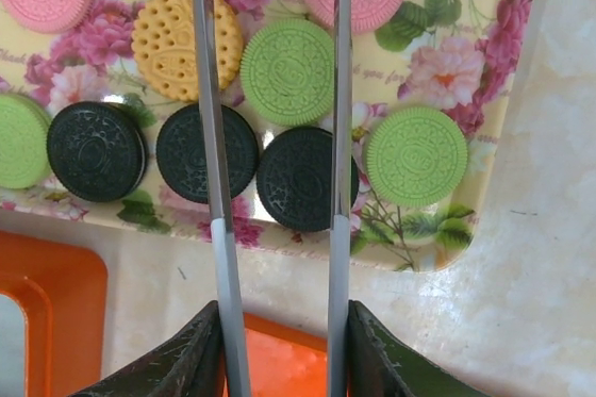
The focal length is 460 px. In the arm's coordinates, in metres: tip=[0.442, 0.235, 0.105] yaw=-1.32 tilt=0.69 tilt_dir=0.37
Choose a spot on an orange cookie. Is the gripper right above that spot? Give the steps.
Orange cookie: pixel (163, 47)
Spot straight below the gripper: (307, 258)
Gap right in the image ≈ -0.060 m
Gap up in the image ≈ 0.095 m
Image right, in the arm's axes = (cos(yaw), sin(yaw)) = (cos(-1.32), sin(-1.32)) = (0.248, -0.969)
Image up, in the arm's axes = (-sin(yaw), cos(yaw)) = (0.969, 0.248)
Move = gap right · image right + gap up · image up = -0.060 · (0.248, -0.969) + 0.095 · (0.969, 0.248) = (0.077, 0.082) m
New position = tip + move = (0.442, 0.235) + (0.077, 0.082) = (0.519, 0.317) m
Length of the move = √(0.077² + 0.082²) = 0.112 m
Lined up (within 0.02 m)? 0.112 ≥ 0.02, so no
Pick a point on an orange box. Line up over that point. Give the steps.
Orange box: pixel (50, 275)
Spot straight below the gripper: (307, 258)
Gap right in the image ≈ -0.110 m
Gap up in the image ≈ -0.003 m
Image right, in the arm's axes = (cos(yaw), sin(yaw)) = (cos(-1.32), sin(-1.32)) = (0.248, -0.969)
Image up, in the arm's axes = (-sin(yaw), cos(yaw)) = (0.969, 0.248)
Move = gap right · image right + gap up · image up = -0.110 · (0.248, -0.969) + (-0.003) · (0.969, 0.248) = (-0.030, 0.106) m
New position = tip + move = (0.442, 0.235) + (-0.030, 0.106) = (0.412, 0.341) m
Length of the move = √((-0.030)² + 0.106²) = 0.110 m
Lined up before the move (within 0.02 m)? 0.110 ≥ 0.02, so no
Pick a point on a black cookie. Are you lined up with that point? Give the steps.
Black cookie: pixel (295, 164)
Spot straight below the gripper: (307, 258)
Gap right in the image ≈ -0.004 m
Gap up in the image ≈ 0.045 m
Image right, in the arm's axes = (cos(yaw), sin(yaw)) = (cos(-1.32), sin(-1.32)) = (0.248, -0.969)
Image up, in the arm's axes = (-sin(yaw), cos(yaw)) = (0.969, 0.248)
Move = gap right · image right + gap up · image up = -0.004 · (0.248, -0.969) + 0.045 · (0.969, 0.248) = (0.043, 0.015) m
New position = tip + move = (0.442, 0.235) + (0.043, 0.015) = (0.485, 0.250) m
Length of the move = √(0.043² + 0.015²) = 0.046 m
Lined up (within 0.02 m)? 0.046 ≥ 0.02, so no
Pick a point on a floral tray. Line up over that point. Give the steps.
Floral tray: pixel (436, 60)
Spot straight below the gripper: (307, 258)
Gap right in the image ≈ 0.057 m
Gap up in the image ≈ 0.091 m
Image right, in the arm's axes = (cos(yaw), sin(yaw)) = (cos(-1.32), sin(-1.32)) = (0.248, -0.969)
Image up, in the arm's axes = (-sin(yaw), cos(yaw)) = (0.969, 0.248)
Move = gap right · image right + gap up · image up = 0.057 · (0.248, -0.969) + 0.091 · (0.969, 0.248) = (0.102, -0.033) m
New position = tip + move = (0.442, 0.235) + (0.102, -0.033) = (0.544, 0.202) m
Length of the move = √(0.102² + (-0.033)²) = 0.107 m
Lined up before the move (within 0.02 m)? 0.107 ≥ 0.02, so no
